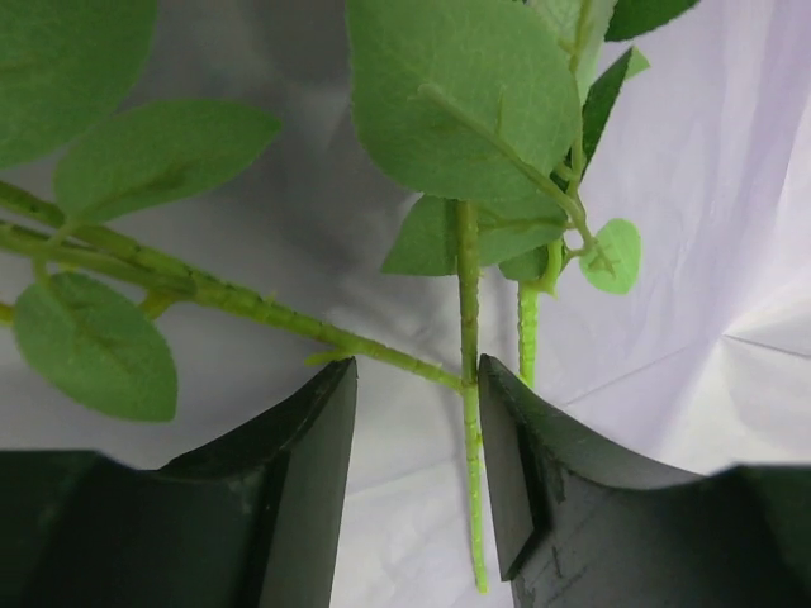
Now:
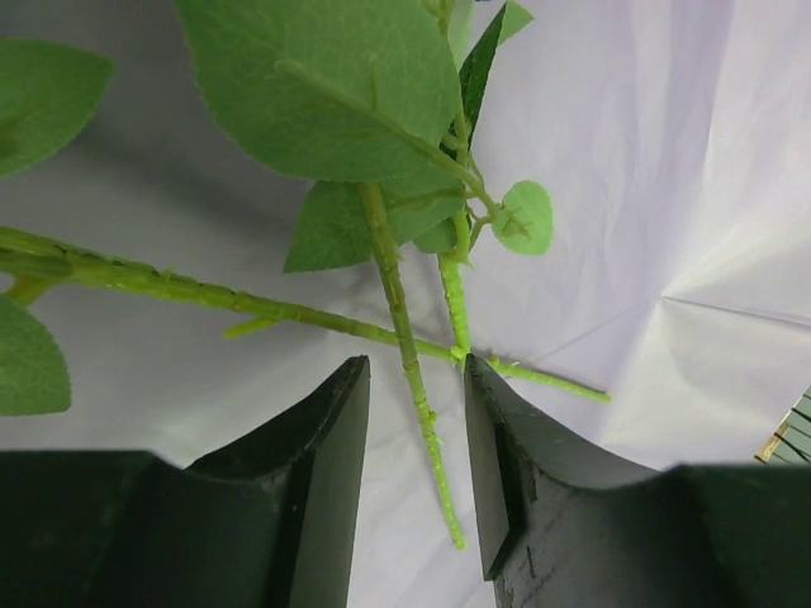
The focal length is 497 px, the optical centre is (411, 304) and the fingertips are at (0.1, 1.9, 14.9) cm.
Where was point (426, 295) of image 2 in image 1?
[497, 321]
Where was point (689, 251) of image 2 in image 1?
[756, 290]
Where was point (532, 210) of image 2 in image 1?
[621, 249]
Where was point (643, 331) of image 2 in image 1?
[701, 369]
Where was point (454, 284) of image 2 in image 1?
[530, 313]
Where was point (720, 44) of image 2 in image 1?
[805, 90]
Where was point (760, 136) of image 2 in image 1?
out of view
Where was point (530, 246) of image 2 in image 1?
[613, 284]
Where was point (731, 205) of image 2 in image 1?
[800, 249]
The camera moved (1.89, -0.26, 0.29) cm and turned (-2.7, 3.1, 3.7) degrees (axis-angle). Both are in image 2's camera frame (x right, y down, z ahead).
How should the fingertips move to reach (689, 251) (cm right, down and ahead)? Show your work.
Match in image 1: (756, 290)
Lens distortion: small
Corrected for the turn = (756, 290) rotated by (2.7, -3.1, -3.7) degrees = (716, 247)
Parallax in x = 716 - 689 = 27 px
Pixels from centre = 716 - 411 = 305 px
Depth = (focal length * move right - pixels from centre * move ahead) / parallax = (497 * 1.89 - 305 * 0.29) / 27 = (939.33 - 88.45) / 27 = 850.88 / 27 = 31.5 cm
Right of the camera: about 17.8 cm
Down from the camera: about -3.4 cm
Offset = (right, down, depth) - fingertips = (17.8, -3.4, 31.5) - (0.1, 1.9, 14.9) = (17.7, -5.3, 16.6) cm
Between the fingers? no
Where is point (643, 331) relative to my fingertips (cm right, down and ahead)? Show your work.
Match in image 1: (701, 369)
Lens distortion: small
Corrected for the turn = (701, 369) rotated by (2.7, -3.1, -3.7) degrees = (668, 326)
Parallax in x = 668 - 643 = 25 px
Pixels from centre = 668 - 411 = 257 px
Depth = (focal length * move right - pixels from centre * move ahead) / parallax = (497 * 1.89 - 257 * 0.29) / 25 = (939.33 - 74.53) / 25 = 864.8 / 25 = 34.6 cm
Right of the camera = (x - centre x) * depth / focal length = (643 - 411) * 34.6 / 497 = 16.2 cm
Down from the camera = (y - centre y) * depth / focal length = (331 - 304) * 34.6 / 497 = 1.9 cm
Offset = (right, down, depth) - fingertips = (16.2, 1.9, 34.6) - (0.1, 1.9, 14.9) = (16.1, 0.0, 19.7) cm
Between the fingers? no
